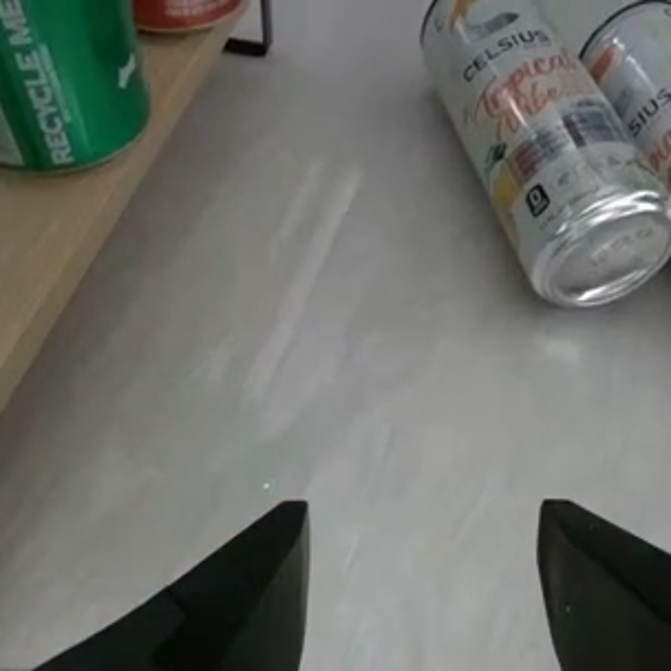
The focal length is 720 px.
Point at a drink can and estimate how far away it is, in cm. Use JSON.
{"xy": [586, 208], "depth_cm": 24.3}
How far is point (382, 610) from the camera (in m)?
0.22
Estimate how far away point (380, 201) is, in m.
0.32
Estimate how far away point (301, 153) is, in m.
0.33
